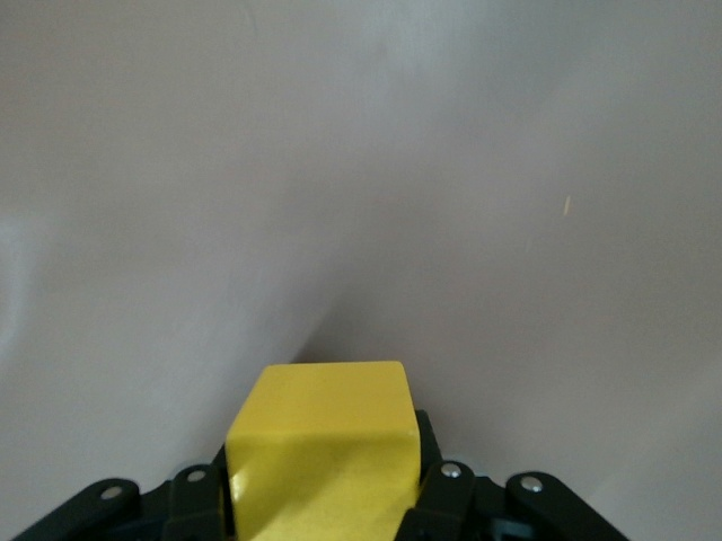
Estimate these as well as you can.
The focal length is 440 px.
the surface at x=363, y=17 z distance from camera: 13in
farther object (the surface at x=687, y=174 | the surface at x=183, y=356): the surface at x=183, y=356
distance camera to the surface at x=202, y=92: 14in
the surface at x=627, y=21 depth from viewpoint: 13in
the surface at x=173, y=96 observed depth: 14in
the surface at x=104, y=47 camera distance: 14in
